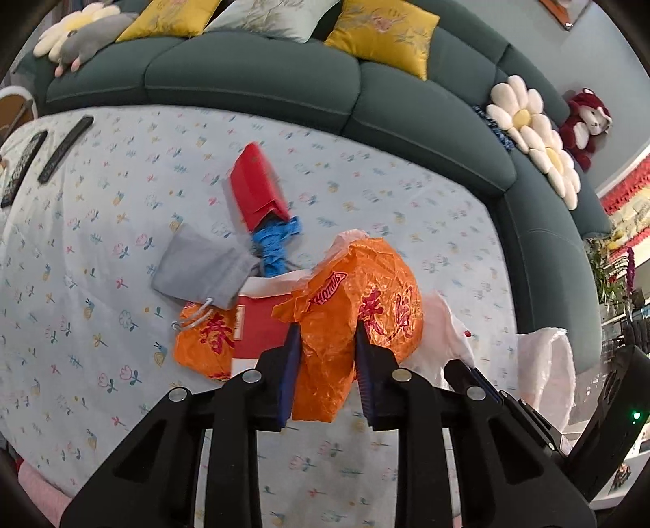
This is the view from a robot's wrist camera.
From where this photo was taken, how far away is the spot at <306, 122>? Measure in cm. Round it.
Approx. 66cm

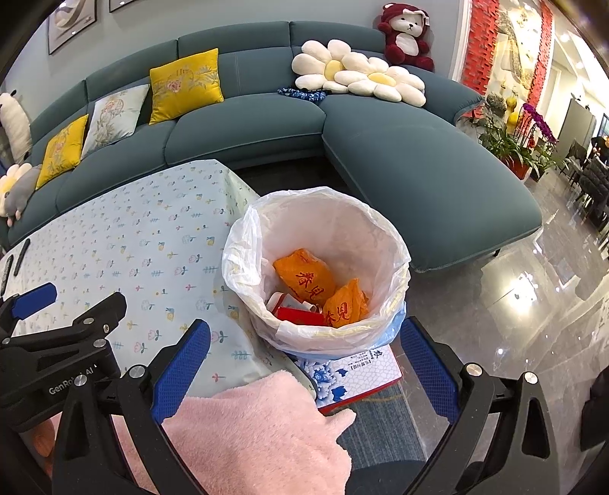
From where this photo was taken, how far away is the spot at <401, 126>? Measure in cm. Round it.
Approx. 74cm

